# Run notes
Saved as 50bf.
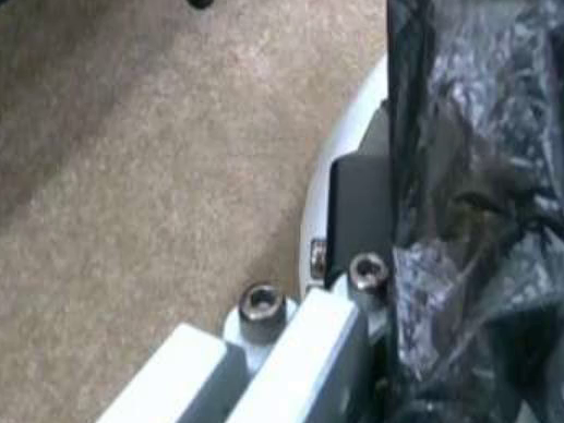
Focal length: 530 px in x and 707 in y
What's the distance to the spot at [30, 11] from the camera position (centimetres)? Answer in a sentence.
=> Measured from the camera, the spot at [30, 11] is 48.4 cm away.
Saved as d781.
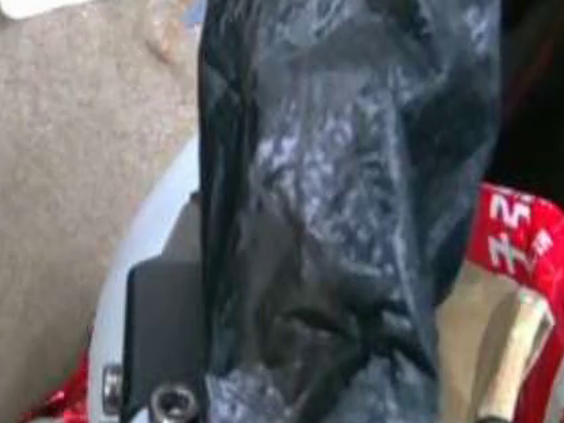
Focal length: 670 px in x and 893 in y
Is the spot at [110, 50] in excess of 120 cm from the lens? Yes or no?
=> no
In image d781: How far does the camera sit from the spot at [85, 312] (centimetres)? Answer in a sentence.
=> Along the camera's viewing axis, the spot at [85, 312] is 48.3 cm out.
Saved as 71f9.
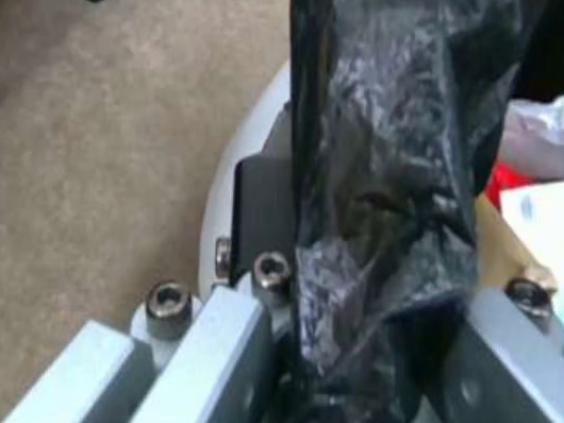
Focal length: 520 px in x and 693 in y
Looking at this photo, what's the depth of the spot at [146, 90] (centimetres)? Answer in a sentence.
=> From where the picture was taken, the spot at [146, 90] is about 49.2 cm away.
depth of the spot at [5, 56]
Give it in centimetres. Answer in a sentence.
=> Looking through the camera, the spot at [5, 56] is about 44.6 cm away.
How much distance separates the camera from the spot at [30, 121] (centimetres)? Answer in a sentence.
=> The range from the camera to the spot at [30, 121] is 44.2 cm.
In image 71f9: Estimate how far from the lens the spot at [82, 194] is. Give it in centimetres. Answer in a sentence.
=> The picture puts the spot at [82, 194] at a depth of 44.6 cm.
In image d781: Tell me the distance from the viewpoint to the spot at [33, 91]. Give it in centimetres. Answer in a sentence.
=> In camera coordinates, the spot at [33, 91] has a depth of 51.7 cm.
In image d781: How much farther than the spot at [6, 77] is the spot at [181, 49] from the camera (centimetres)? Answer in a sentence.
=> Measured from the camera, the spot at [181, 49] sits behind the spot at [6, 77] by 8.4 cm.
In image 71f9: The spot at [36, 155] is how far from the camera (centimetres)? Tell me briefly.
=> The spot at [36, 155] sits 43.8 cm from the camera.
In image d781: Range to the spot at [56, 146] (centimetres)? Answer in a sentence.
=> The camera is separated from the spot at [56, 146] by 51.3 cm.
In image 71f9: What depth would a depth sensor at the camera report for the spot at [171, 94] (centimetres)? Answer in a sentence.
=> In camera coordinates, the spot at [171, 94] has a depth of 50.2 cm.
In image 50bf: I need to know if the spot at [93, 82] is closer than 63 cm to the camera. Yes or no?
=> yes
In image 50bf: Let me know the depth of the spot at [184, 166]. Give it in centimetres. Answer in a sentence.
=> The distance from the camera to the spot at [184, 166] comes out to 47.6 cm.
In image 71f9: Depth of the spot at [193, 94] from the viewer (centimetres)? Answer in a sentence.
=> The range from the camera to the spot at [193, 94] is 51.0 cm.
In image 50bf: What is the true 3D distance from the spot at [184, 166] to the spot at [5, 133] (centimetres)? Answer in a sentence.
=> The spot at [184, 166] and the spot at [5, 133] are 13.9 cm apart.
